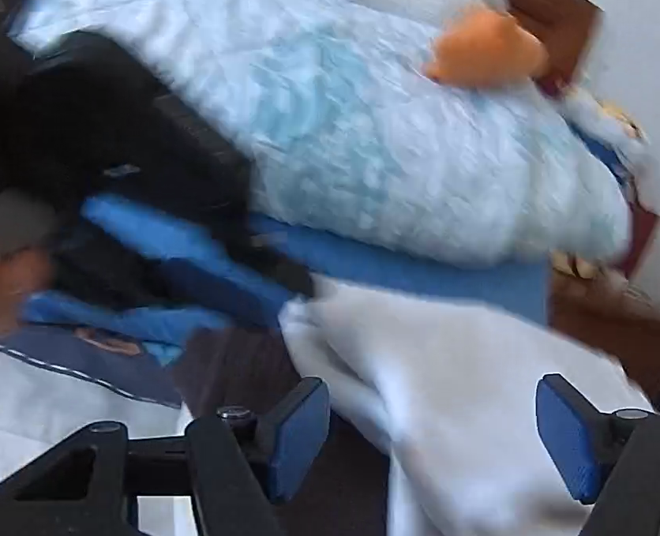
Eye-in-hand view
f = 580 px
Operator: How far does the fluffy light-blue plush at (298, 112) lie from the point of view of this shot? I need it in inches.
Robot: 18.1 inches.
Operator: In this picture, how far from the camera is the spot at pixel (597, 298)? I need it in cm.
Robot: 98.6 centimetres.
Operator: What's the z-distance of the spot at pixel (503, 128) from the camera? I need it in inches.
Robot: 19.7 inches.
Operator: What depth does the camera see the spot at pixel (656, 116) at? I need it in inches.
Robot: 49.3 inches.
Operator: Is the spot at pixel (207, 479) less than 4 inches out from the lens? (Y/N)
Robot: Y.
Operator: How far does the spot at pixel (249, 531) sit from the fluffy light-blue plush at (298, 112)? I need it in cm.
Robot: 42.5 centimetres.
